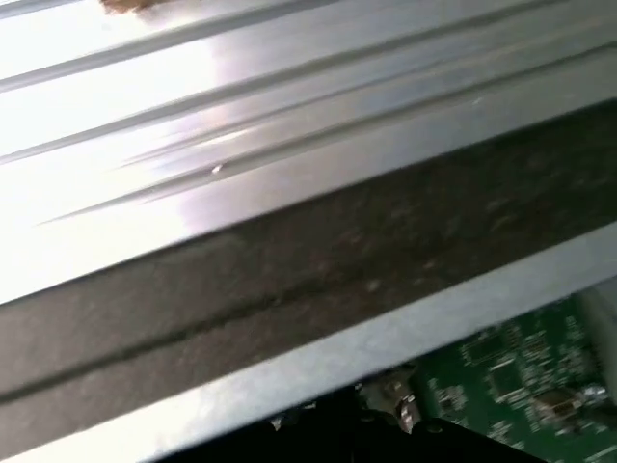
The segment joining point (496, 429) and the case wall near (318, 261) has a length of 0.20 m.
Point (73, 144) has a depth from the camera of 0.21 m.
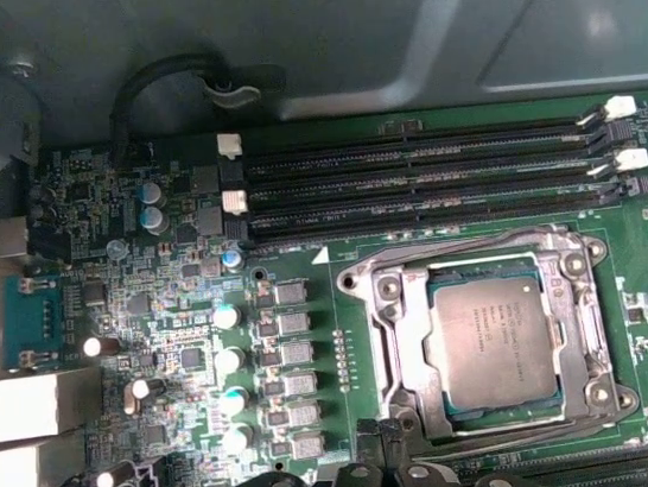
The segment joining the thin silvery metal cpu cover near (385, 317) and the small square silver-grey cpu near (491, 345) has a length of 0.04 m.
The small square silver-grey cpu near (491, 345) has a depth from the camera of 0.16 m.
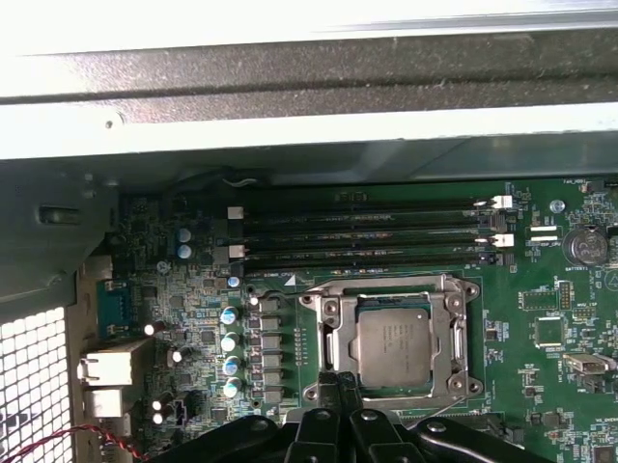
The segment joining the cover near (331, 339) and point (271, 79) has a length of 0.17 m.
Point (587, 196) has a depth from the camera of 0.22 m.
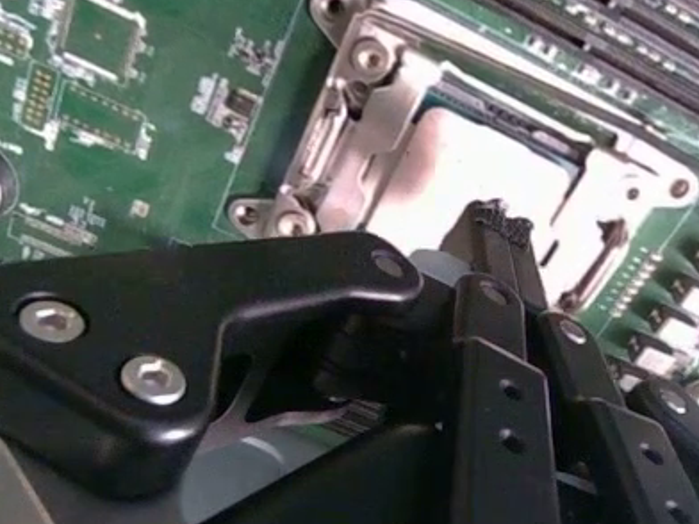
The segment joining the cover near (371, 98) and the cpu near (480, 163) has a length of 0.03 m.
The cpu near (480, 163) has a depth from the camera of 0.16 m.
